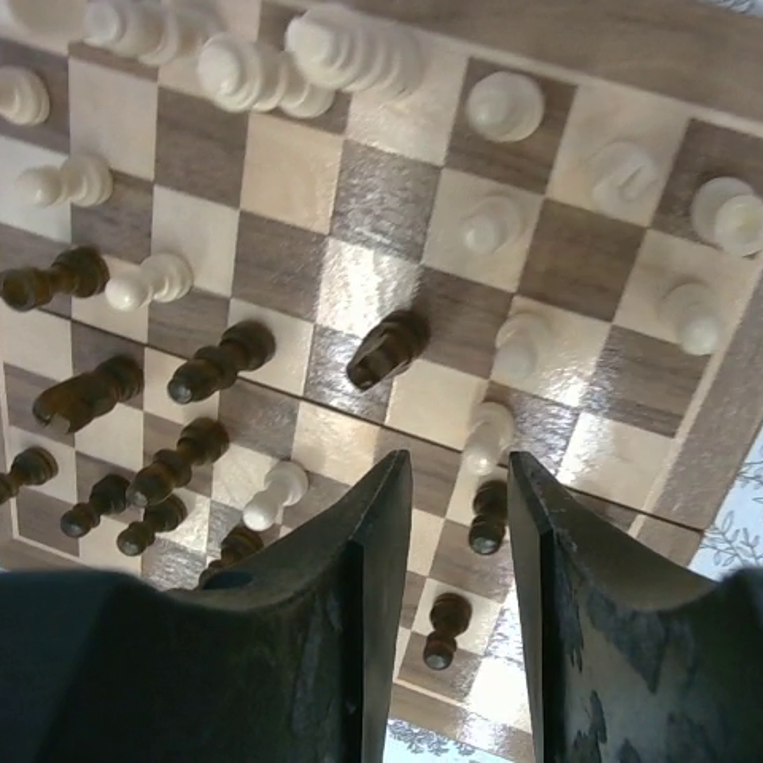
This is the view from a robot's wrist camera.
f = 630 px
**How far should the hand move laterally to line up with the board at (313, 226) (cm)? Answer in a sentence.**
Centering the tool tip on the board at (313, 226) calls for a sideways translation of 4.5 cm to the left.

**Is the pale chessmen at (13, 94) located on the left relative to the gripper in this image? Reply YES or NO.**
YES

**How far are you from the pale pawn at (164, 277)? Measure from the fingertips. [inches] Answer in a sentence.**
The distance separating the pale pawn at (164, 277) from the fingertips is 4.8 in.

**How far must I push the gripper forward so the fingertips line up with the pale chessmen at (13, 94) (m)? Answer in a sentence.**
Only counting the approach direction, the pale chessmen at (13, 94) is forward of the fingertip plane by 0.108 m.

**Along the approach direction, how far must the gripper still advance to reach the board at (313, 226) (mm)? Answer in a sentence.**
The gripper's remaining advance to be level with the board at (313, 226) is 83 mm.

